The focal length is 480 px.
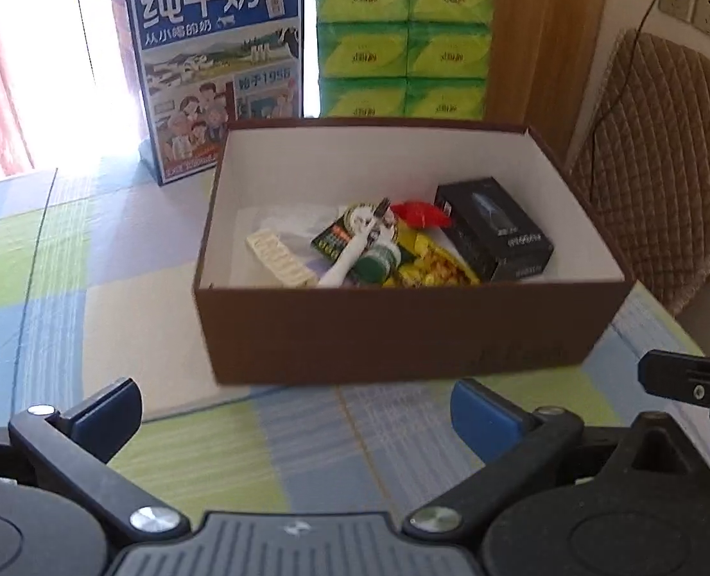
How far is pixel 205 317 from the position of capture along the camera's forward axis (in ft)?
1.05

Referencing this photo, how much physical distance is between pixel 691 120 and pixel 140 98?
0.94m

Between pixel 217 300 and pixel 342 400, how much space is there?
5.69 inches

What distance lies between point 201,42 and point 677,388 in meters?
0.55

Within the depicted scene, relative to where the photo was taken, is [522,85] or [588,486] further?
[522,85]

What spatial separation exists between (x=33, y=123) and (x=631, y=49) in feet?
5.38

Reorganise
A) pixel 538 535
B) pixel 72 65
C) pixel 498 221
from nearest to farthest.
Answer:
pixel 538 535 → pixel 498 221 → pixel 72 65

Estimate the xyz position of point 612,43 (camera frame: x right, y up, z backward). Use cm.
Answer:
(60.1, 53.3, -86.3)

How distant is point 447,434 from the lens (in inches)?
14.78

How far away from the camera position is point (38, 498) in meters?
0.06

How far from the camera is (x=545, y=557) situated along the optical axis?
0.05 m

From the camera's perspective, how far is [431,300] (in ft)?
1.07

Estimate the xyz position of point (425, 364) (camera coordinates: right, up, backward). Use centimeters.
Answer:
(5.8, -6.2, -38.8)

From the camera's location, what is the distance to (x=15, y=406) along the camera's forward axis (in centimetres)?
34.2

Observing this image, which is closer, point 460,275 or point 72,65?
point 460,275

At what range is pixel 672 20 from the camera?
0.70 metres

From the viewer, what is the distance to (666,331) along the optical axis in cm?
46.1
